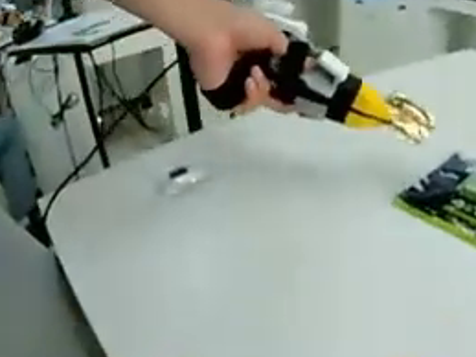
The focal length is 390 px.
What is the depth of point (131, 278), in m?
0.302
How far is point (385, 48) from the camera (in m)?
2.729
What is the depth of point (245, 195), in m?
0.398
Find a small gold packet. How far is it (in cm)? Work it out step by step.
Position in the image: (412, 120)
Opposite edges: (386, 99), (429, 135)
Size in pixels = √((429 - 386)² + (135 - 99)²) = 56 px
True size ≈ 5.9 cm
Distance from the camera = focal length × true size / size in pixels = 390 × 5.9 / 56 = 41.1 cm
